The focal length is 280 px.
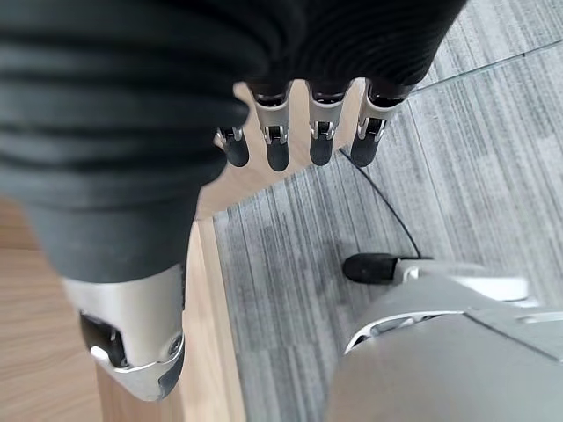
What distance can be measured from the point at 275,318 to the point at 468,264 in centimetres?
40.4

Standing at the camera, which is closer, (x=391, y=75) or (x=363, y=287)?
(x=391, y=75)

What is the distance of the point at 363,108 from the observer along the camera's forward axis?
5.33 inches

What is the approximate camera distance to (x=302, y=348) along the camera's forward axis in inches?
24.06

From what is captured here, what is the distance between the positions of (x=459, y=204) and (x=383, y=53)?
22.61 inches

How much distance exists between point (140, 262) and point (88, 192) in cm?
2.0

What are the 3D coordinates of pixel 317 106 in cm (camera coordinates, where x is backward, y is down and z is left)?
(-14.5, -6.0, -2.5)

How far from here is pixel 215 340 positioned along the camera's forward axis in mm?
614

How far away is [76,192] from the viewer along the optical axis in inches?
1.92

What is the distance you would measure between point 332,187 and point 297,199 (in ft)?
0.27

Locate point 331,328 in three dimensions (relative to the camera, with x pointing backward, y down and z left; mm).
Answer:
(-596, 229, -134)

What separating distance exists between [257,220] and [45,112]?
639 millimetres

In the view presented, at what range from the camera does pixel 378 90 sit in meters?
0.11

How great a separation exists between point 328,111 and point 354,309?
520mm

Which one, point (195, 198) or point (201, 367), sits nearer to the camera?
point (195, 198)

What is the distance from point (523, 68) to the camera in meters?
0.53

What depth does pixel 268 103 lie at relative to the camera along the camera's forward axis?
13.0 cm

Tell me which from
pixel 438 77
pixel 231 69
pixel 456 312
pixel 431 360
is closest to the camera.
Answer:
pixel 231 69

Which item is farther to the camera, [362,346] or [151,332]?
[362,346]

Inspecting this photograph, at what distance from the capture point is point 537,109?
51.2 centimetres

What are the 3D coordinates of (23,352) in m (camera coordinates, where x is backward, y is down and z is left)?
(-0.552, 0.265, 0.494)

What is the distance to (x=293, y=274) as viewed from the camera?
63.6 centimetres

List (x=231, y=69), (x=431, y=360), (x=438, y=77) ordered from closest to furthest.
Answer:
(x=231, y=69) → (x=431, y=360) → (x=438, y=77)
